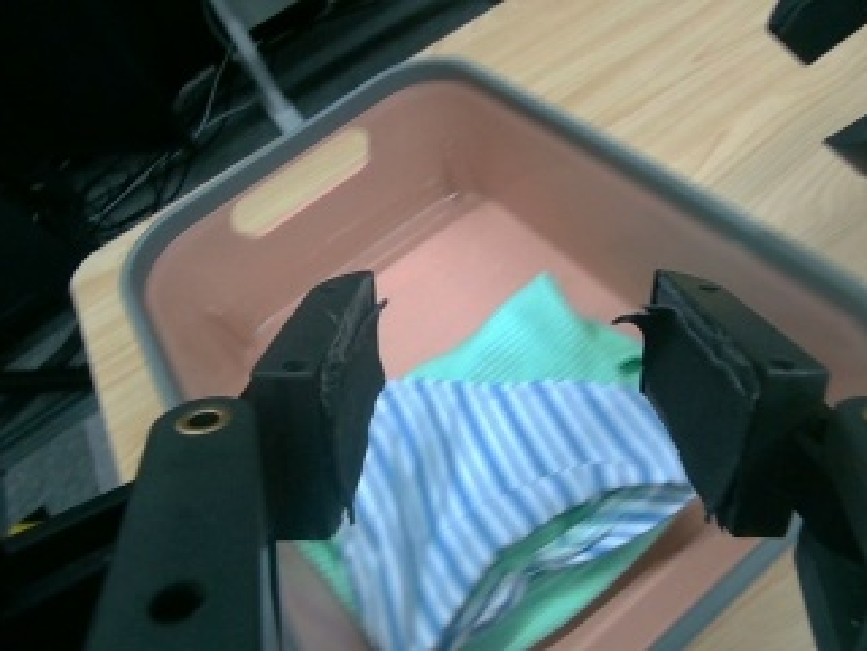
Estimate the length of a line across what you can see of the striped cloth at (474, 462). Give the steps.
Real size ≈ 8.7 cm
Endpoints: (426, 380), (539, 571)
Apparent size = √((539 − 426)² + (571 − 380)²) = 222 px
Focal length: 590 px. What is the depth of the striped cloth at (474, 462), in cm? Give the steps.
Distance from the camera = focal length × real size / apparent size = 590 × 8.7 / 222 = 23.1 cm
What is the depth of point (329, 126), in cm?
29.7
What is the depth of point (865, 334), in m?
0.171
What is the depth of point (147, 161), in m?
1.741
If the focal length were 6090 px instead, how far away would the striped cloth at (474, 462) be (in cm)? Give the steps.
Distance from the camera = focal length × real size / apparent size = 6090 × 8.7 / 222 = 238.7 cm
